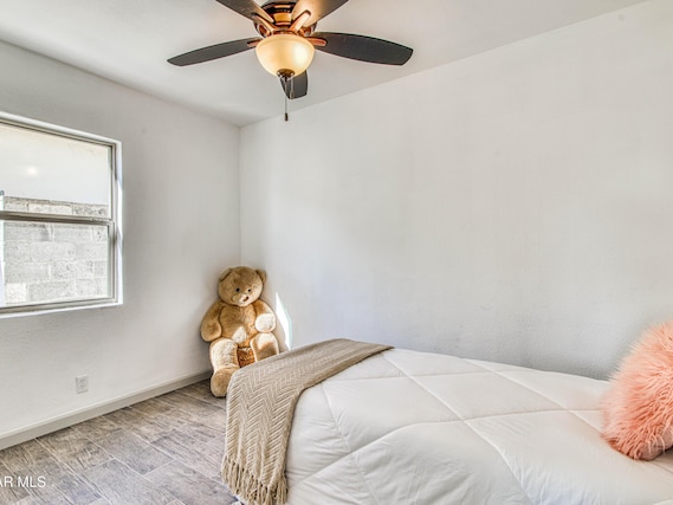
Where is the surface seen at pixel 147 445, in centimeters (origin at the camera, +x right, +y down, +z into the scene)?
(-119, 122, 221)

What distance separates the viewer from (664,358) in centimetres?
106

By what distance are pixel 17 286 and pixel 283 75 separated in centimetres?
221

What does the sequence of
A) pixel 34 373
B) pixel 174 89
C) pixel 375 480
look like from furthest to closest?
pixel 174 89
pixel 34 373
pixel 375 480

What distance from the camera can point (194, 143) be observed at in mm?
3228

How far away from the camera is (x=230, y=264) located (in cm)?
355

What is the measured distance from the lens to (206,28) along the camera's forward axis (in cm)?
197

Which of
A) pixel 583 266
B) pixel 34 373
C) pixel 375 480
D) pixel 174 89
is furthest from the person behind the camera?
pixel 174 89

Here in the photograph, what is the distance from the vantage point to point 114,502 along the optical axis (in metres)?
1.72

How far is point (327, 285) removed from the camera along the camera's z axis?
2.98m

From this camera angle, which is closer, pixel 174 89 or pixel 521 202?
pixel 521 202

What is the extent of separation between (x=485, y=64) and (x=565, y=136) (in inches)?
27.5

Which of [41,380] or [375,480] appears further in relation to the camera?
[41,380]

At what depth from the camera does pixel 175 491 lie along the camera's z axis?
179 centimetres

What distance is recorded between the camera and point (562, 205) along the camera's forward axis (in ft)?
6.53

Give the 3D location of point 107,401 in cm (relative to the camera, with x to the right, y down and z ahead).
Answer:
(-172, 112, 263)

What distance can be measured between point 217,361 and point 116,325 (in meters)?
0.83

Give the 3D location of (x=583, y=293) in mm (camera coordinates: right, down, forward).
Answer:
(1395, 234, 1939)

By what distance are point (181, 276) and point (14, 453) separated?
1518 mm

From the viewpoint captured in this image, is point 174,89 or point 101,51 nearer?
point 101,51

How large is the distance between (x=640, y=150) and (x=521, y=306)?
1034 mm

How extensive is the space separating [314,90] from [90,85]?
1.61 metres

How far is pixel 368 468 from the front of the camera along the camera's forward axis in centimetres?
131
